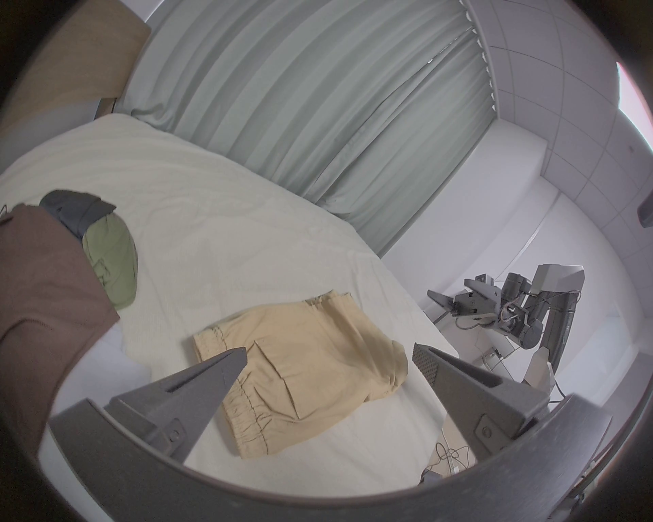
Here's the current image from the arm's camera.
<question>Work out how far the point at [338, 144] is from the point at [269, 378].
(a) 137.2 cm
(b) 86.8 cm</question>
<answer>a</answer>
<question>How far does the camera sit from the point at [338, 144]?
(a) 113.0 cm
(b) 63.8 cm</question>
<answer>a</answer>
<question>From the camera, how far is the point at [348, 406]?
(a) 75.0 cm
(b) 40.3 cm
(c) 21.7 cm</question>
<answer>c</answer>
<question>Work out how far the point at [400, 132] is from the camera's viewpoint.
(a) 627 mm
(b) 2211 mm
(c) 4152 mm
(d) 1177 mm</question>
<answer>d</answer>
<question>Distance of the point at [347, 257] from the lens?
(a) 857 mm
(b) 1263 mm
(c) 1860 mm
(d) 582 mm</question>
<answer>a</answer>
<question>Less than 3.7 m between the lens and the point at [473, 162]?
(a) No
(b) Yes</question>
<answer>b</answer>
